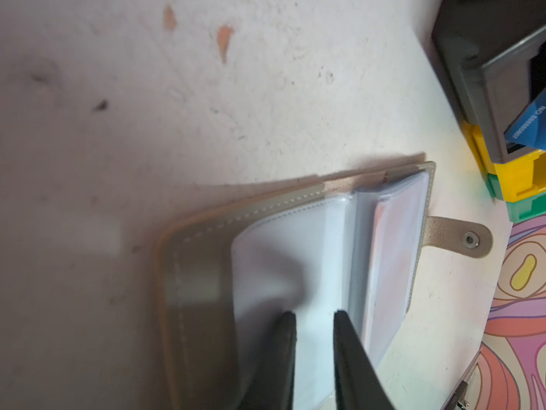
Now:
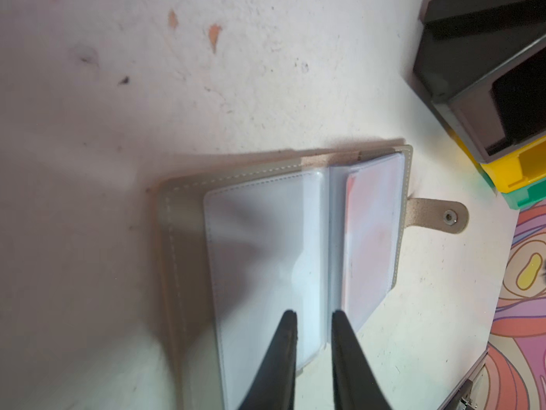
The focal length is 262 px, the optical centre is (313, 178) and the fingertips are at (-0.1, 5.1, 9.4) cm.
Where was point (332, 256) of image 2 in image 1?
[353, 292]
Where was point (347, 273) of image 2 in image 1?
[370, 313]
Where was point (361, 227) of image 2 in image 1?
[387, 261]
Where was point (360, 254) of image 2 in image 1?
[383, 289]
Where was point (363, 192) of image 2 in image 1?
[392, 222]
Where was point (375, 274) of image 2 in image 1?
[394, 307]
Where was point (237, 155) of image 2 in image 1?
[250, 189]
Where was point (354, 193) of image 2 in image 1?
[382, 224]
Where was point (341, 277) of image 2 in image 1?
[362, 317]
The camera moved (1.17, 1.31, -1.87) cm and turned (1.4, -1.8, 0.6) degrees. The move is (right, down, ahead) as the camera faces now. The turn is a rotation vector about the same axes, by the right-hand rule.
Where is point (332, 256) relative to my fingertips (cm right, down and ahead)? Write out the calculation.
Same point in image 1: (353, 292)
Lens distortion: small
Without the rotation = (353, 292) rotated by (-1.4, 1.8, -0.6) degrees = (363, 300)
Disparity in y = 300 − 256 = 44 px
Pixels from centre = 300 − 178 = 122 px
Depth = (focal length × move down − pixels from centre × move ahead) ÷ disparity = (262 × 1.31 − 122 × (-1.87)) ÷ 44 = (343.22 − (-228.14)) ÷ 44 = 571.36 ÷ 44 = 13.0 cm
Right of the camera ≈ 0.9 cm
Down from the camera ≈ 3.6 cm
From the fingertips = (right, down, depth) − fingertips = (0.9, 3.6, 13.0) − (-0.1, 5.1, 9.4) = (1.0, -1.5, 3.6) cm
Between the fingers? no
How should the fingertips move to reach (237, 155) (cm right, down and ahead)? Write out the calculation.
Same point in image 1: (250, 189)
Lens distortion: small
Without the rotation = (250, 189) rotated by (-1.4, 1.8, -0.6) degrees = (259, 196)
Disparity in y = 196 − 155 = 41 px
Pixels from centre = 196 − 178 = 18 px
Depth = (focal length × move down − pixels from centre × move ahead) ÷ disparity = (262 × 1.31 − 18 × (-1.87)) ÷ 41 = (343.22 − (-33.66)) ÷ 41 = 376.88 ÷ 41 = 9.2 cm
Right of the camera = (x − centre x) × depth ÷ focal length = (237 − 313) × 9.2 ÷ 262 = -2.7 cm
Down from the camera = (y − centre y) × depth ÷ focal length = (155 − 178) × 9.2 ÷ 262 = -0.8 cm
From the fingertips = (right, down, depth) − fingertips = (-2.7, -0.8, 9.2) − (-0.1, 5.1, 9.4) = (-2.6, -5.9, -0.2) cm
Between the fingers? no
